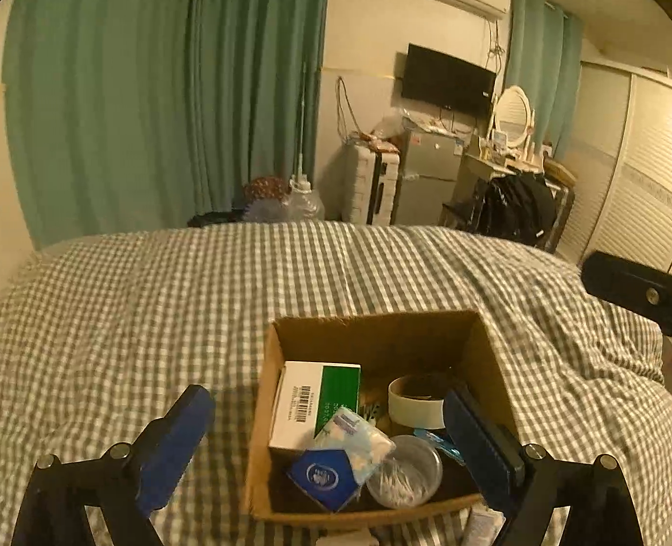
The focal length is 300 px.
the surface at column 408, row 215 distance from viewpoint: 77.3 inches
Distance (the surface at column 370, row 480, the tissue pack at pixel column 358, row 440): 1.8 inches
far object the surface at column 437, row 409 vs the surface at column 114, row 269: the surface at column 114, row 269
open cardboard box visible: yes
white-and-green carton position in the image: column 314, row 401
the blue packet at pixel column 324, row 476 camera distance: 7.3 inches
